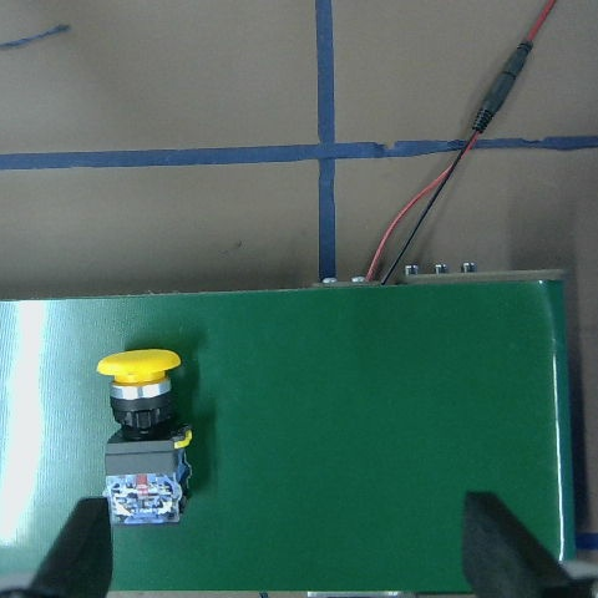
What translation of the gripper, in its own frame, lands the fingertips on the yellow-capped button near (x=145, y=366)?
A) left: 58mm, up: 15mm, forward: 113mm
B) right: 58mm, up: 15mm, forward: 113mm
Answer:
A
